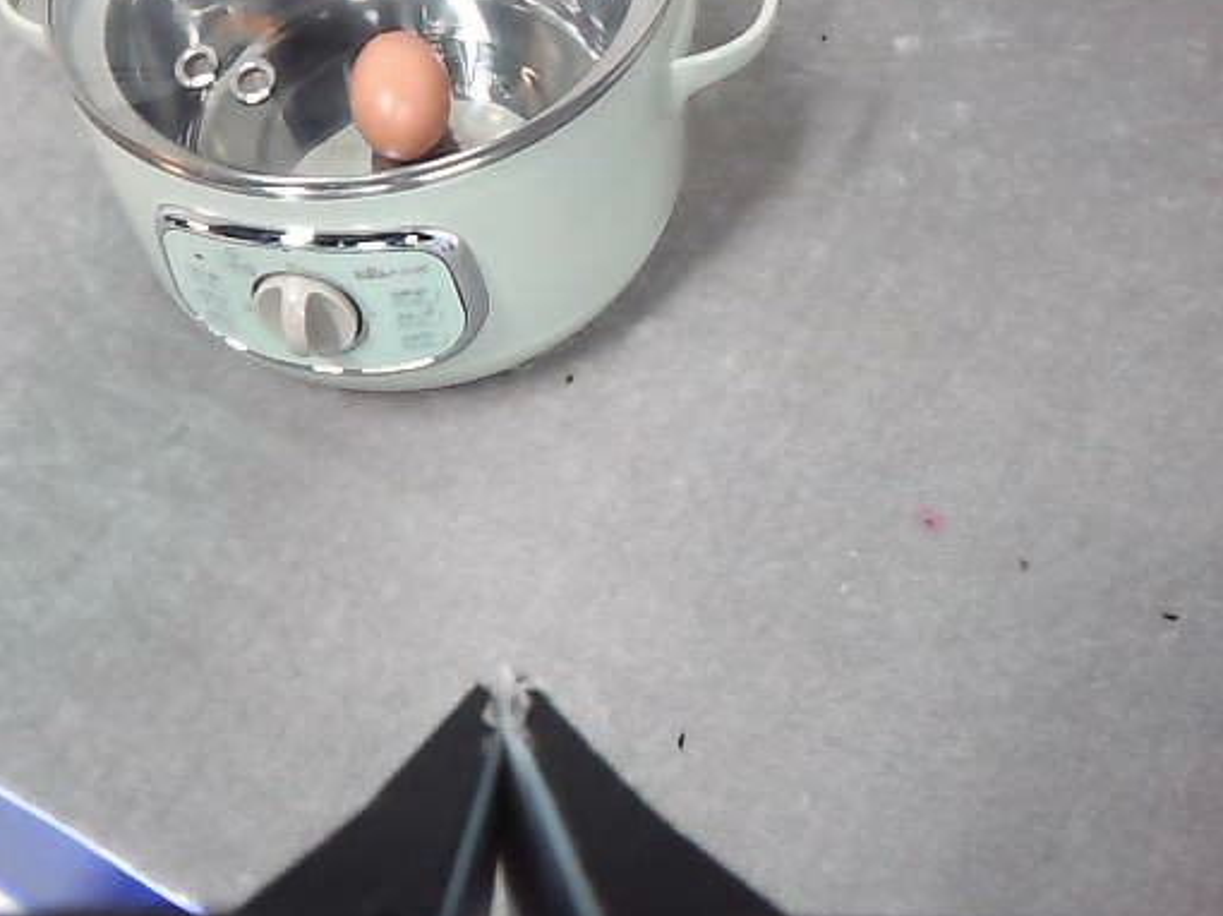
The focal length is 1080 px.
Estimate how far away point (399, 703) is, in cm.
41.1
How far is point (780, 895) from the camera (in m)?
0.368
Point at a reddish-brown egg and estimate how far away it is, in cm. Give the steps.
Location: (404, 92)
Edges: (351, 108), (451, 85)
Span in pixels = sqrt((451 - 351)^2 + (108 - 85)^2) = 103 px
True span: about 4.3 cm
Distance from the camera = focal length * true span / span in pixels = 1080 * 4.3 / 103 = 45.1 cm
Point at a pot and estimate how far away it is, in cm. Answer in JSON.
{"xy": [521, 243], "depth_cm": 39.0}
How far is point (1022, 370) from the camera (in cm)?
45.2
